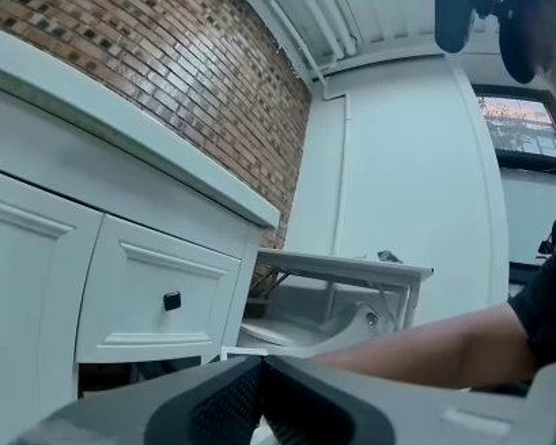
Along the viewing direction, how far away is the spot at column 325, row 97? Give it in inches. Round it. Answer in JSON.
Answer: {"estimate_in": 69}
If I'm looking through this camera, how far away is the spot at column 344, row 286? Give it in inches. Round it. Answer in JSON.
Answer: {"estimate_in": 43}
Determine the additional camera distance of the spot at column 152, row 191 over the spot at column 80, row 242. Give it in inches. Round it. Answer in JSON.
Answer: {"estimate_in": 4}
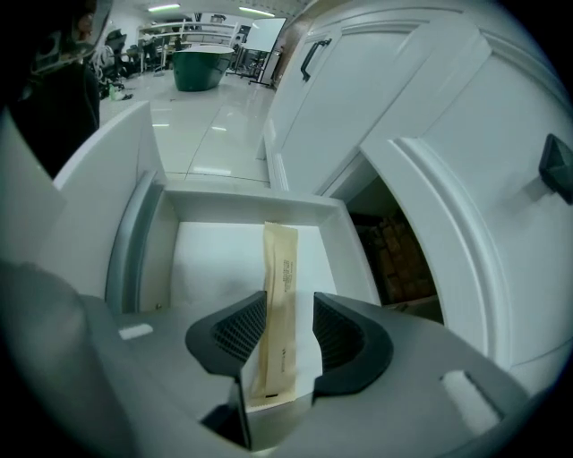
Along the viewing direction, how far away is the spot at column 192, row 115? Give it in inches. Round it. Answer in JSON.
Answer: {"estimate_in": 30}
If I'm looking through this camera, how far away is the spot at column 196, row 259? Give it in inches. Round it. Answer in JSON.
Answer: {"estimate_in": 5}
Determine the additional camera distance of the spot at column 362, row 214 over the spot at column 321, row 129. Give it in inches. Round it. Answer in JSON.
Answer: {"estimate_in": 3}
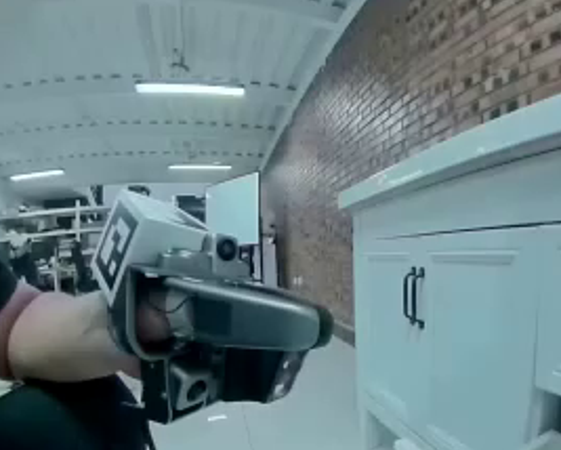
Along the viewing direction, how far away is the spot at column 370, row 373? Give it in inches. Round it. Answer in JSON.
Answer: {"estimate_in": 32}
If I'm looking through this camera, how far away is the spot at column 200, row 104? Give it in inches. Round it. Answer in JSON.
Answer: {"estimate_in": 172}
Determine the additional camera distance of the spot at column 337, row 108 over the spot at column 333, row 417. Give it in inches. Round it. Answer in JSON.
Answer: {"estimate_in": 59}
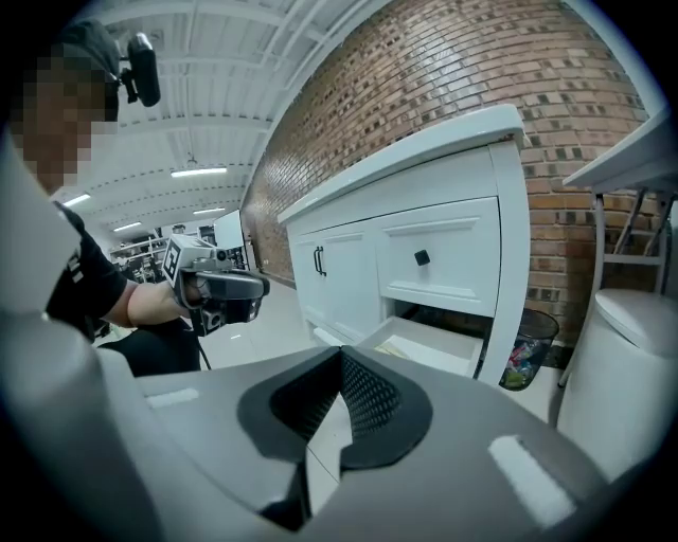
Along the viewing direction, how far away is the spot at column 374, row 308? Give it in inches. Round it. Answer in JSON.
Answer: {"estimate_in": 19}
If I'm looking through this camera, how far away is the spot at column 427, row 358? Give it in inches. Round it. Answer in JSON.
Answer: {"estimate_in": 13}
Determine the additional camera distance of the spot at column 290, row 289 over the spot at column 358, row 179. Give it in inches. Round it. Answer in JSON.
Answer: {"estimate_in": 76}
